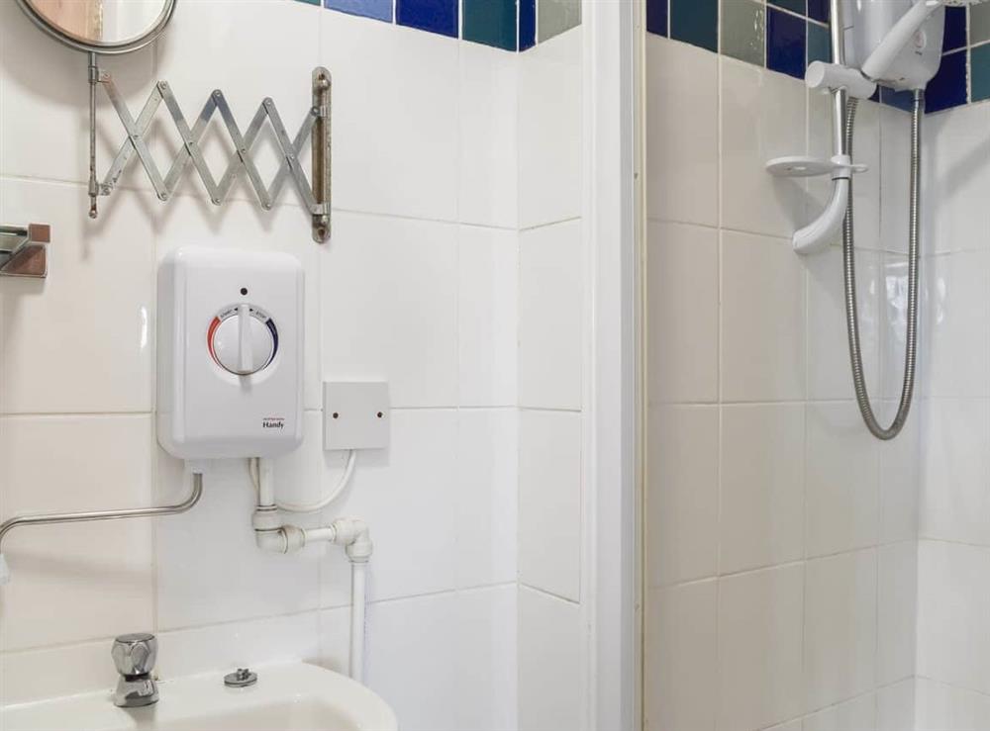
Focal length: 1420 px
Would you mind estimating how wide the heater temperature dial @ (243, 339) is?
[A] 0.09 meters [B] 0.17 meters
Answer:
A
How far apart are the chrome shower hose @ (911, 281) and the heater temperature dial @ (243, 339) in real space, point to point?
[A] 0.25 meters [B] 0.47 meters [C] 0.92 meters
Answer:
C
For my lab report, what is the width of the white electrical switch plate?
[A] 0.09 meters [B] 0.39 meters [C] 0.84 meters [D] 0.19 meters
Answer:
A
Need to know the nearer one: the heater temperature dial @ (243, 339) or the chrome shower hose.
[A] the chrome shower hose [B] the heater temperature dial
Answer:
B
